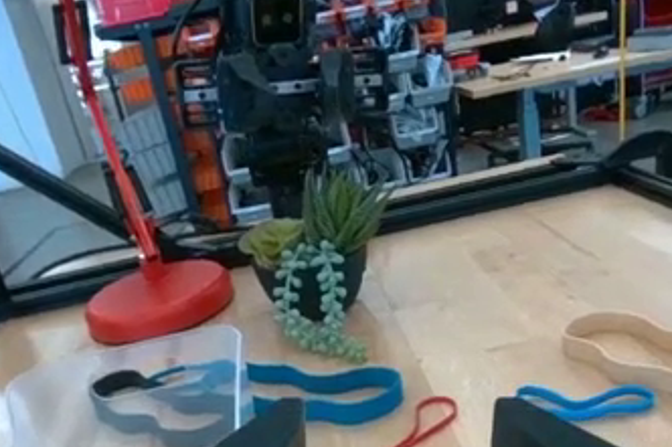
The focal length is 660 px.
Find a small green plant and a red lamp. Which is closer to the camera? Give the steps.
Small green plant: pixel (278, 233), depth ~ 55.5 cm
Red lamp: pixel (175, 294), depth ~ 61.4 cm
Compare the depths: 55.5 < 61.4
Answer: small green plant
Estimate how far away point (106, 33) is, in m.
2.42
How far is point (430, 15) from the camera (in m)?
2.18
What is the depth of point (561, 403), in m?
0.38
